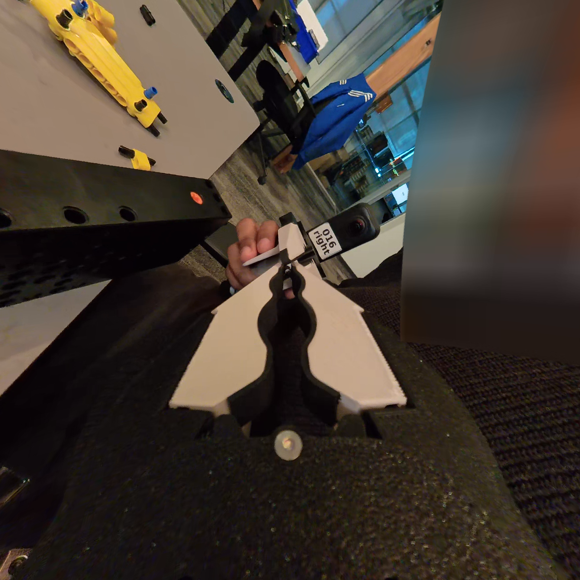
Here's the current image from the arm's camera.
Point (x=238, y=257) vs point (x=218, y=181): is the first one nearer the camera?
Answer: Yes
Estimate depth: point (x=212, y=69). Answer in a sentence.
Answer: In camera coordinates, point (x=212, y=69) has a depth of 0.357 meters.
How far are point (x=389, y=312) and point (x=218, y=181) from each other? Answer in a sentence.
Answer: In the real scene, point (x=389, y=312) and point (x=218, y=181) are separated by 1.638 meters, point to point.
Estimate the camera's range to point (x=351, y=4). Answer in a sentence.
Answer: The estimated depth of point (x=351, y=4) from the camera is 4.634 meters.
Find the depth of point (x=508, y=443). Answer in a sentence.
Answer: The range from the camera to point (x=508, y=443) is 0.125 meters.
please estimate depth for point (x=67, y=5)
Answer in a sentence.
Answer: From the lens, point (x=67, y=5) is about 0.145 meters away.
